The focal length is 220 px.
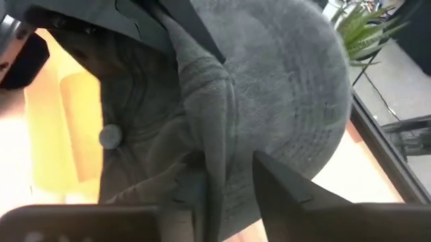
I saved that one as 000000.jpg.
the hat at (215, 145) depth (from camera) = 3 inches.
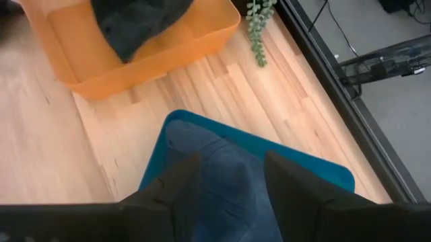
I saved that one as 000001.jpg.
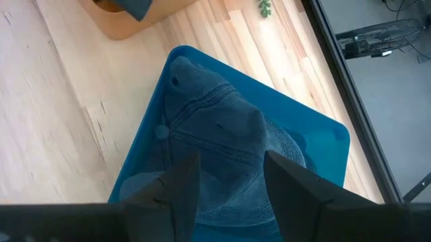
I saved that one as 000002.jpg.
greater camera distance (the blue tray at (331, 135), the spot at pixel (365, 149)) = The spot at pixel (365, 149).
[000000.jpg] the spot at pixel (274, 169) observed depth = 3 inches.
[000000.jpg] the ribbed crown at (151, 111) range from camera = 5 inches.
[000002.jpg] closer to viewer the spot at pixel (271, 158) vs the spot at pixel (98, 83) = The spot at pixel (271, 158).
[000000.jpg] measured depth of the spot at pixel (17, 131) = 10 inches.
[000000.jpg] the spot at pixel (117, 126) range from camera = 5 inches.
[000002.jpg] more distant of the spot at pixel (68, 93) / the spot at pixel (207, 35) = The spot at pixel (207, 35).
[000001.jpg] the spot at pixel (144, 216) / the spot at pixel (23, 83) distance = 14 inches.
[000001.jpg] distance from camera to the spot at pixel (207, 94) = 14 inches.
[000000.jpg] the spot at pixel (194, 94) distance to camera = 4 inches.
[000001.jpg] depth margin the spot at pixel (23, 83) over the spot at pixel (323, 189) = 9 inches.
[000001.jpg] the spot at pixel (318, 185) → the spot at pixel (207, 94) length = 11 inches.
